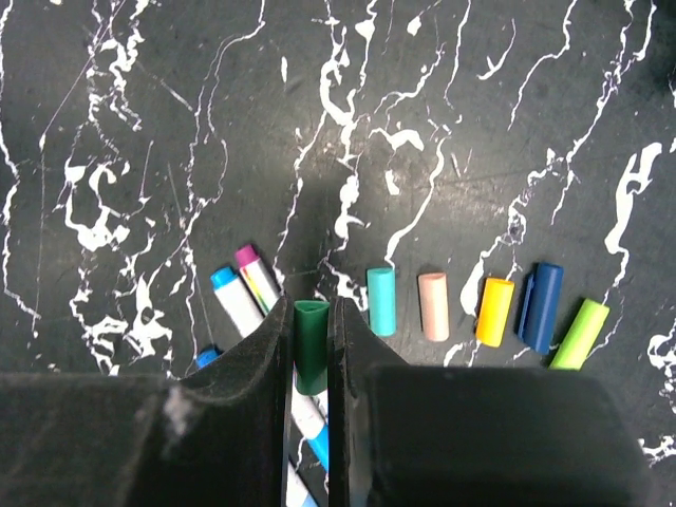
Taking depth into account, the green pen cap located at (583, 333) and the blue cap located at (543, 284) are 31 millimeters apart.
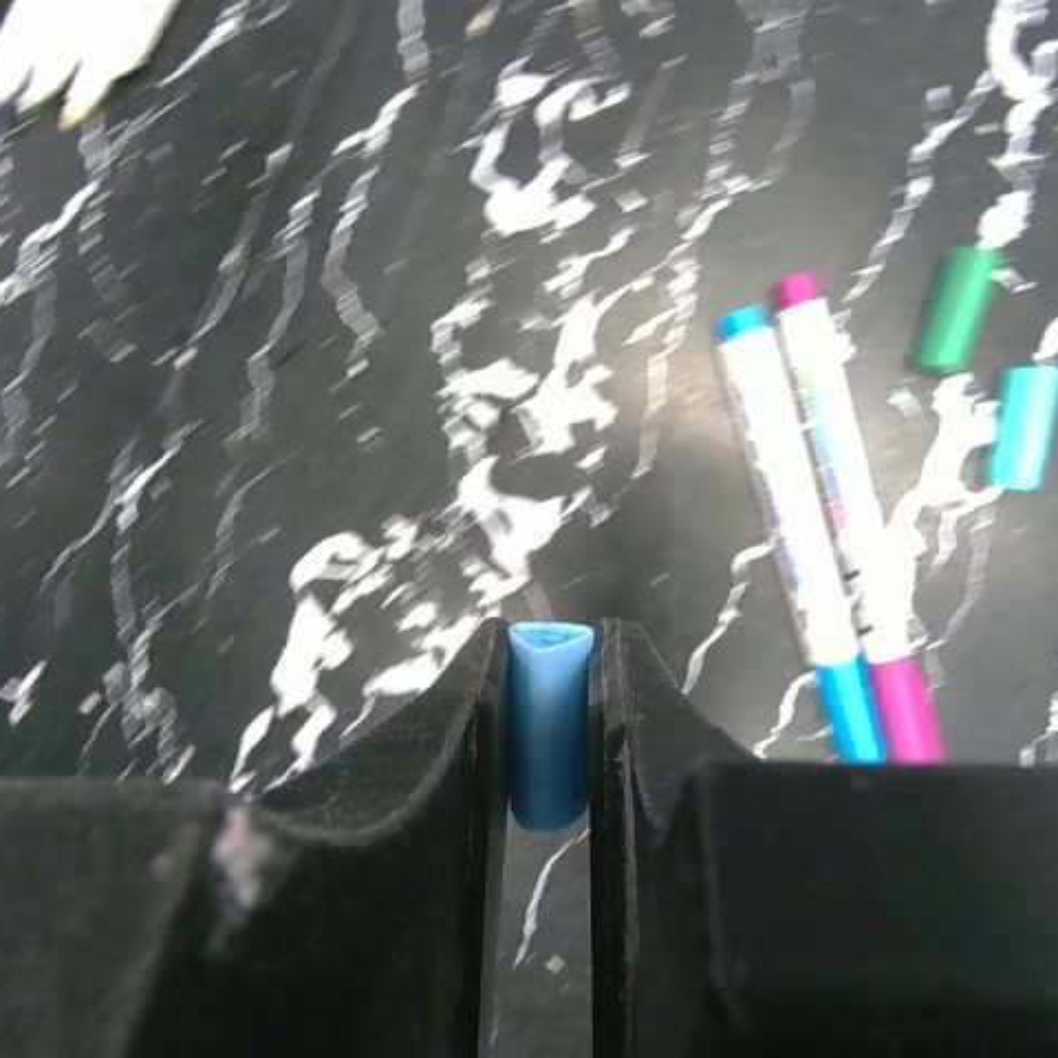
Taking depth into account, the blue cap located at (1032, 391) and the green pen cap located at (964, 287) are 31 millimeters apart.
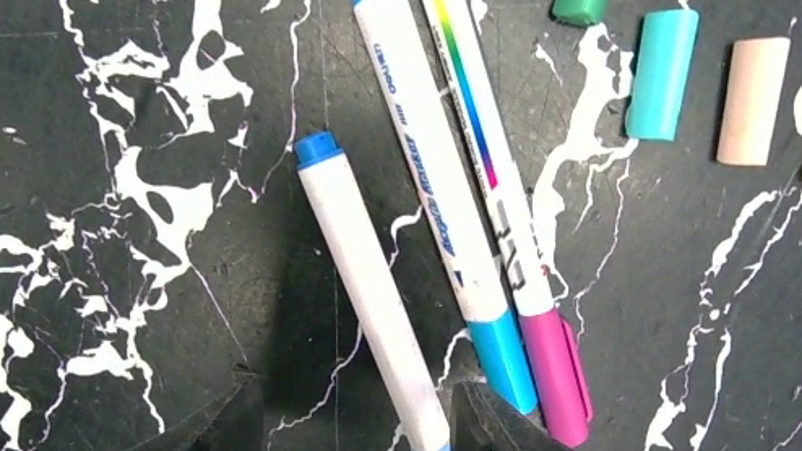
Taking depth into account, the white marker located at (327, 176) and the green pen cap located at (582, 5) are 73 millimeters apart.
